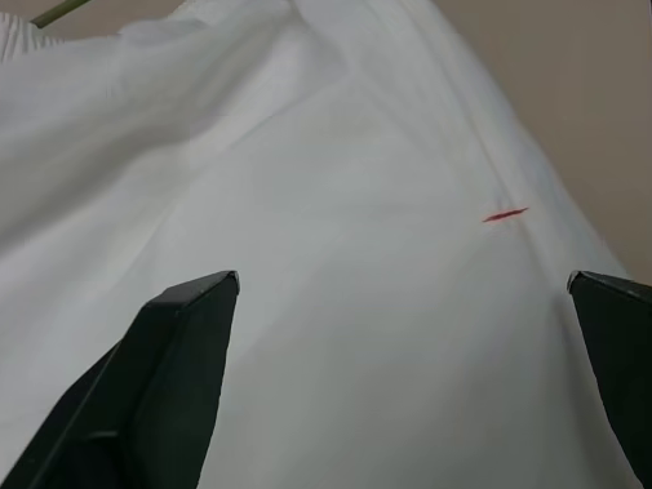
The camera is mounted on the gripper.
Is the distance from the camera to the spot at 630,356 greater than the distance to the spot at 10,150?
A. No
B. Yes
A
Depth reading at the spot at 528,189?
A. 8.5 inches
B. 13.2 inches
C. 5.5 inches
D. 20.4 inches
C
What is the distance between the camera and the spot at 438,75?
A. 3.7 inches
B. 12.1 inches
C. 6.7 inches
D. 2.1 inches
C
